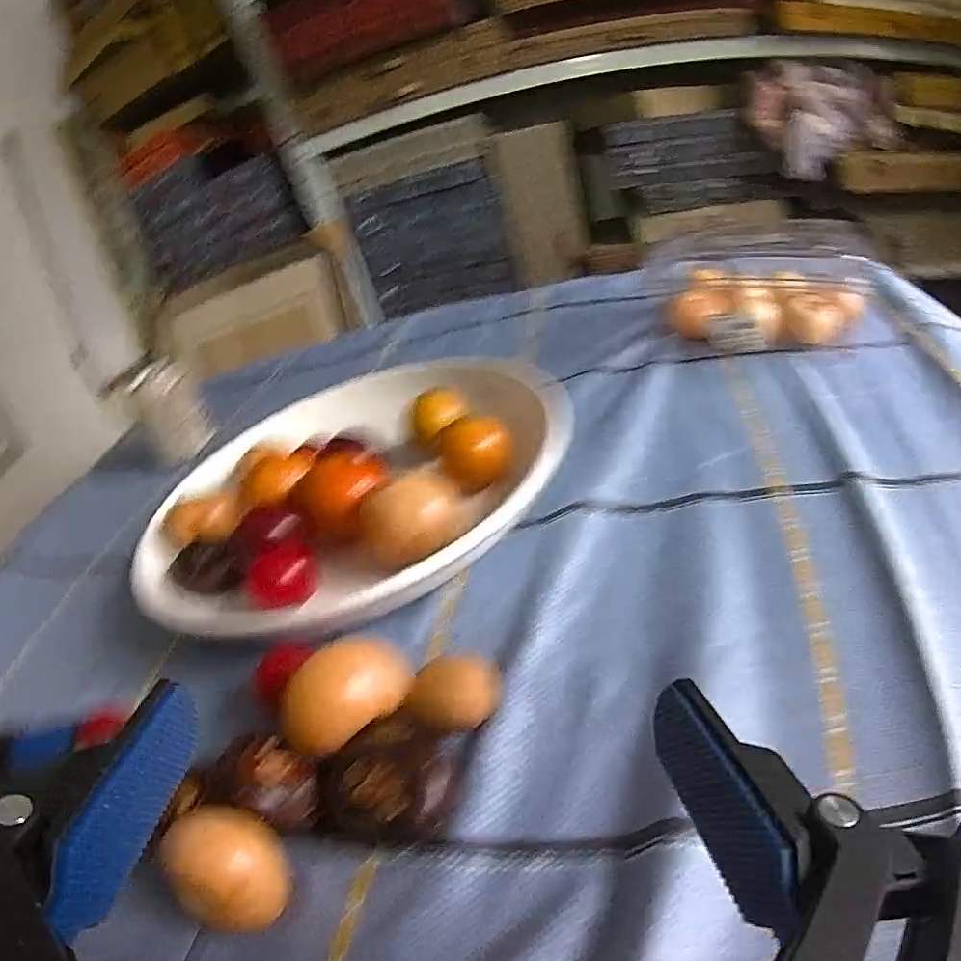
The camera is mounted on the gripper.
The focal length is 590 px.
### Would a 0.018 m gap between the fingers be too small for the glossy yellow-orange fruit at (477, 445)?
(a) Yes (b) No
a

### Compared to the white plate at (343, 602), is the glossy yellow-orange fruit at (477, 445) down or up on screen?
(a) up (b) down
a

